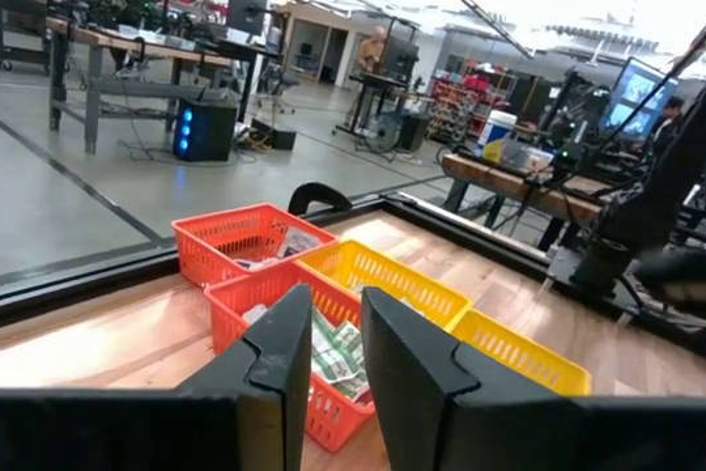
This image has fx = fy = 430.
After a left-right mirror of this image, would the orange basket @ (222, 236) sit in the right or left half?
right

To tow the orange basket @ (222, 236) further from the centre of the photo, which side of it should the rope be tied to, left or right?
left

